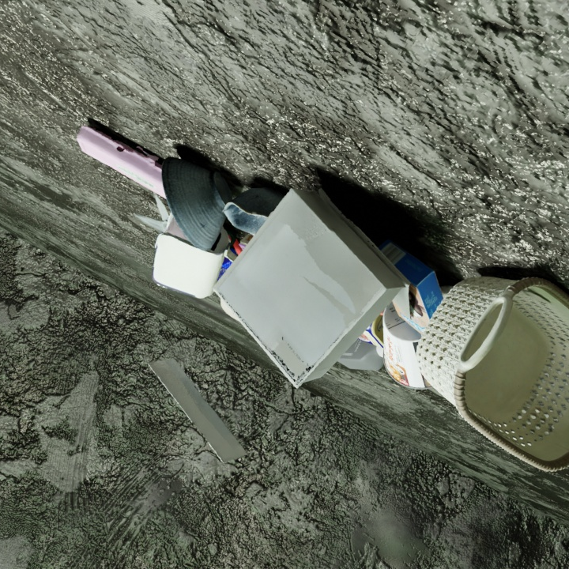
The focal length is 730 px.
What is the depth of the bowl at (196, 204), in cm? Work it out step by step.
Edge pixels: (196, 164), (197, 248)
True span ≈ 11.5 cm
Apparent span = √((197 - 196)² + (248 - 164)²) = 84 px
Distance from the camera = focal length × true span / apparent span = 730 × 11.5 / 84 = 99.9 cm
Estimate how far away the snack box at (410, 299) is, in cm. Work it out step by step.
Edge pixels: (396, 245), (418, 332)
True span ≈ 11.7 cm
Apparent span = √((418 - 396)² + (332 - 245)²) = 90 px
Distance from the camera = focal length × true span / apparent span = 730 × 11.7 / 90 = 94.9 cm
